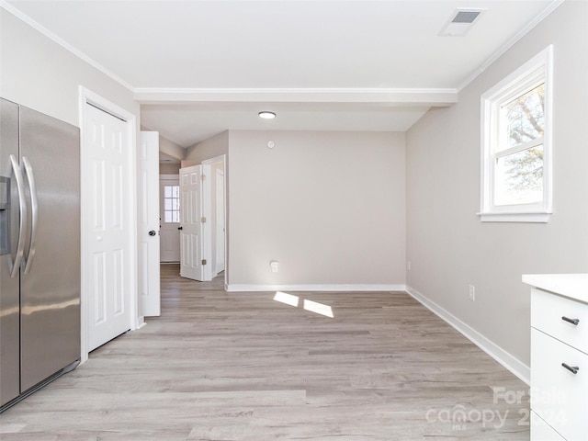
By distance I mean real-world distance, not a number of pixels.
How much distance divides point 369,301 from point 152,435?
2.99 m

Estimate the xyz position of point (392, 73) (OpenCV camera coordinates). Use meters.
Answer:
(0.88, -1.30, 2.69)

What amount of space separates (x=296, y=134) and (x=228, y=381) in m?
3.54

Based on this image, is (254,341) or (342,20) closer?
(342,20)

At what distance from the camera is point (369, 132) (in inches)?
183

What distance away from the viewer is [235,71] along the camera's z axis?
265cm

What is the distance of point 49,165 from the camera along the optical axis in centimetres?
199

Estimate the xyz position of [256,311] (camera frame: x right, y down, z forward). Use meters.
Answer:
(-0.45, 1.10, 3.63)

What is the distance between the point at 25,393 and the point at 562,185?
3.52m

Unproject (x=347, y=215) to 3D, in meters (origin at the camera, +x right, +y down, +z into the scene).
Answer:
(0.83, -0.08, 4.68)

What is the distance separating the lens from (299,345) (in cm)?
268

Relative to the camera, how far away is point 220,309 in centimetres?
374

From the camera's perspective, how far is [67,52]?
226cm

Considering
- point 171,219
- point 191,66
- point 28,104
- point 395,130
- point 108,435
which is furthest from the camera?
point 171,219

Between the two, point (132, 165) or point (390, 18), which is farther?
point (132, 165)

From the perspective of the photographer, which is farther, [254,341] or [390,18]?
[254,341]

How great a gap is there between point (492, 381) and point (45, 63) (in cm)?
377

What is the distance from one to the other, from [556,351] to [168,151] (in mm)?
5464

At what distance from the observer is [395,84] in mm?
2908

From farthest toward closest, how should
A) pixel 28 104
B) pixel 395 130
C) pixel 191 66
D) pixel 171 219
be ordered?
pixel 171 219 → pixel 395 130 → pixel 191 66 → pixel 28 104

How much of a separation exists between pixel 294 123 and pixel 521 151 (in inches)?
108

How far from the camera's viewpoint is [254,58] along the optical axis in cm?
244

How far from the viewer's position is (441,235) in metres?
3.43
